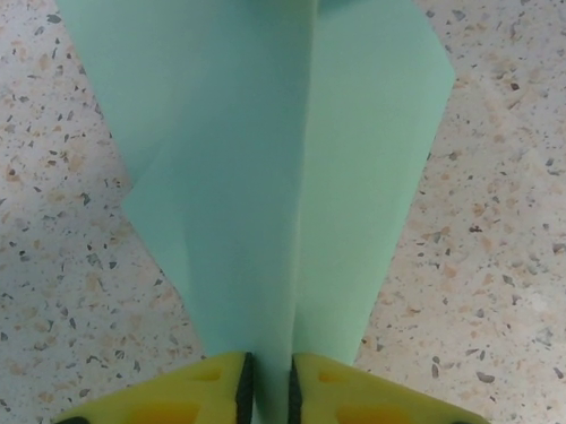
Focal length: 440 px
[INFO] point (431, 172) z-depth (cm): 11.8
[INFO] Distance (point (432, 232), point (88, 224)) (cm): 9.4
[INFO] camera-to-point (88, 224) distance (cm): 12.3
[INFO] distance between point (431, 172) and point (146, 311) (cm): 8.5
[INFO] estimated depth of point (432, 232) (cm): 11.5
[INFO] range to point (383, 217) (cm): 11.7
